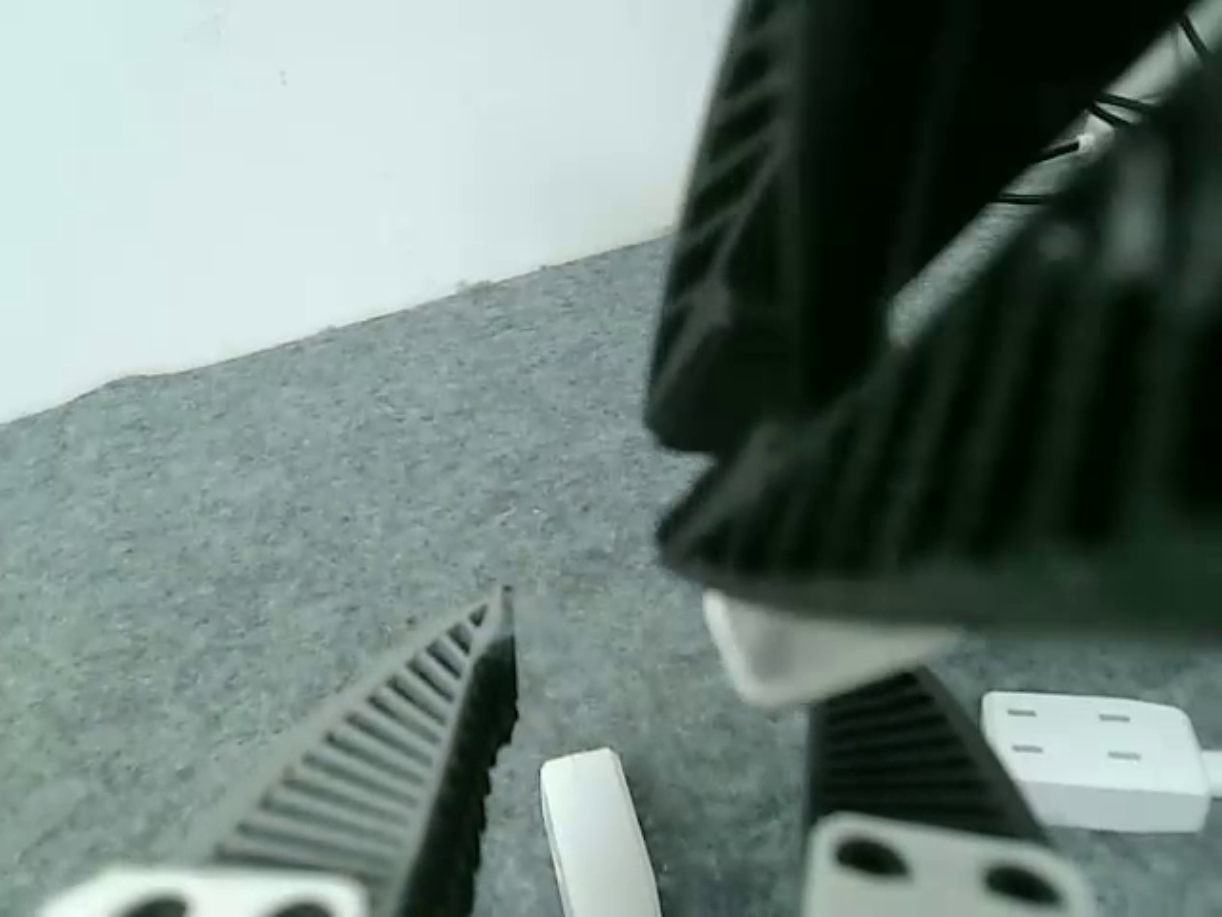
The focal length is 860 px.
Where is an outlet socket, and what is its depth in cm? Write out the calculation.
Pixel: (1098, 763)
Opposite edges: (1096, 830), (1104, 697)
Apparent span = √((1104 − 1096)² + (830 − 697)²) = 133 px
True span ≈ 3.4 cm
Depth = focal length × true span ÷ apparent span = 860 × 3.4 ÷ 133 = 22.0 cm
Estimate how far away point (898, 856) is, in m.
0.077
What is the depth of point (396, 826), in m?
0.081
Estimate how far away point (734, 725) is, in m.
0.258
